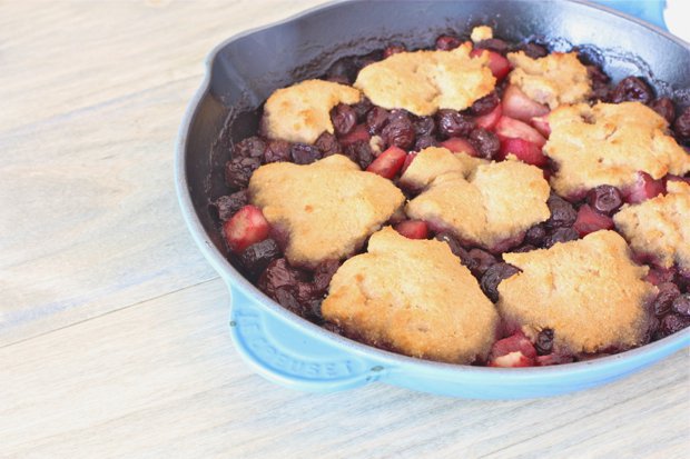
* **the golden brown biscuit near 413,300 end-to-end length:** 3.3 inches
